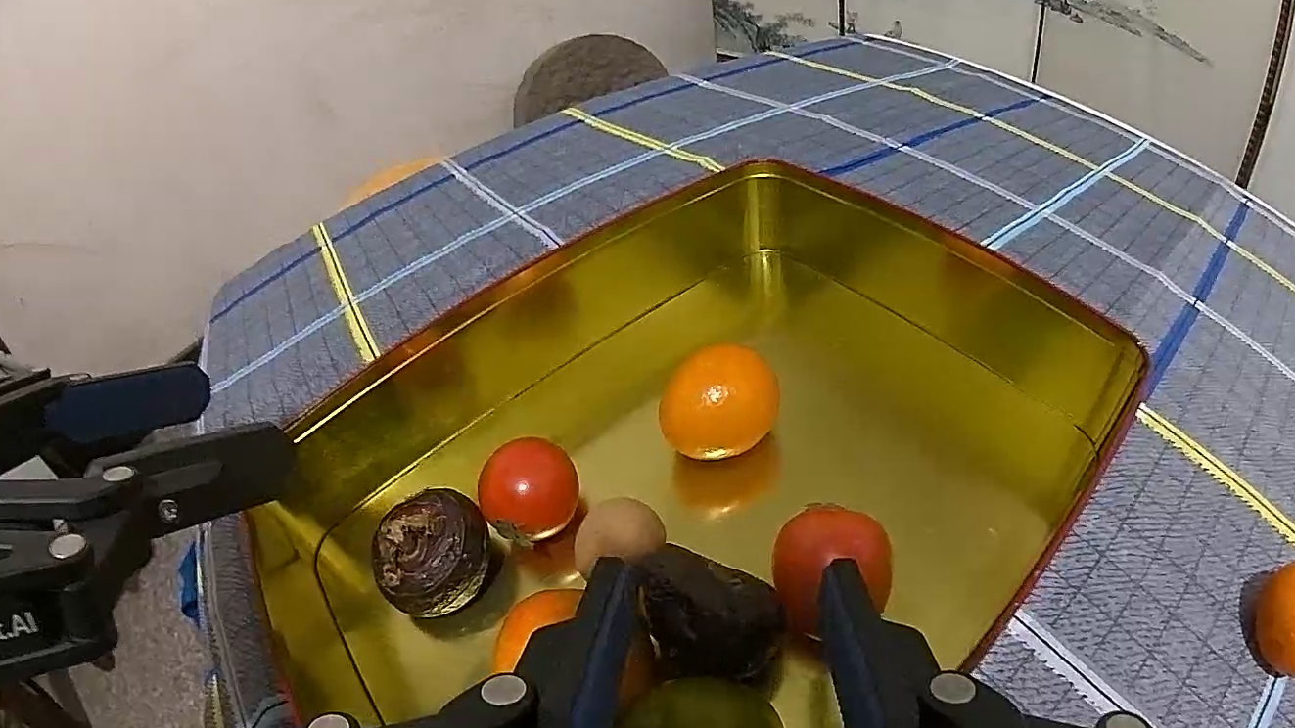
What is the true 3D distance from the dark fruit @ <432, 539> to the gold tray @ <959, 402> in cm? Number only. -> 17.8
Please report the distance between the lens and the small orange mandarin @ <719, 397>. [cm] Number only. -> 17.6
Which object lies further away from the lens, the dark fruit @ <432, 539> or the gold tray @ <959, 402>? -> gold tray
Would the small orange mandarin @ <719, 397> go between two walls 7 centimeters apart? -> yes
